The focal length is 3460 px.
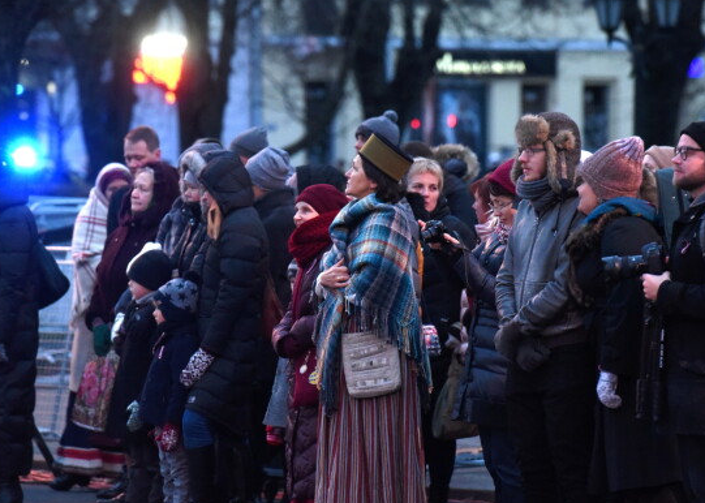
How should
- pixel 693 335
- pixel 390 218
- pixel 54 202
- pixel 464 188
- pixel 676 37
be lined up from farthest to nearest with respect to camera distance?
pixel 676 37 → pixel 54 202 → pixel 464 188 → pixel 390 218 → pixel 693 335

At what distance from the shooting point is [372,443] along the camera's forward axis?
55.1 ft

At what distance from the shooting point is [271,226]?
20.5 metres

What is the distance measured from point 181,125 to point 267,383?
117ft

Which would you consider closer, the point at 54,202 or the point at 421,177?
the point at 421,177

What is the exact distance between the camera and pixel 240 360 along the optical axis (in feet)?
60.9

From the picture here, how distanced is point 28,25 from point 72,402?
516 inches

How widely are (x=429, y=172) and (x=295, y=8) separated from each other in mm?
48714

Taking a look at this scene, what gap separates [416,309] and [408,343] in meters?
0.22

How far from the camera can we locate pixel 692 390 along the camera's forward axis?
13686 millimetres

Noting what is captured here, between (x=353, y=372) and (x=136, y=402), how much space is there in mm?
3109

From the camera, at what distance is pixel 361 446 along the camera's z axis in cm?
1684

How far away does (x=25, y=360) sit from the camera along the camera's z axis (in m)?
21.2

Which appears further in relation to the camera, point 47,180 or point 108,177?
point 47,180

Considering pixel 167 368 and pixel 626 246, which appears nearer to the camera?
pixel 626 246

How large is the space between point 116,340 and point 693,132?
22.7 feet

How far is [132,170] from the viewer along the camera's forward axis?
81.0ft

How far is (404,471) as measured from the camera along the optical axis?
55.2 ft

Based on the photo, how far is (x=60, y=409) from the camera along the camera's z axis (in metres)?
25.9

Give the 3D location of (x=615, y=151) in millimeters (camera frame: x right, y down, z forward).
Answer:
(1161, -440, 15262)

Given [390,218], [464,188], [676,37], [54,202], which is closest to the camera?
[390,218]

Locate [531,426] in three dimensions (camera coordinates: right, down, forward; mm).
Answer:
(791, 776, 15325)

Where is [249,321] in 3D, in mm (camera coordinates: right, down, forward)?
(-555, 376, 18654)
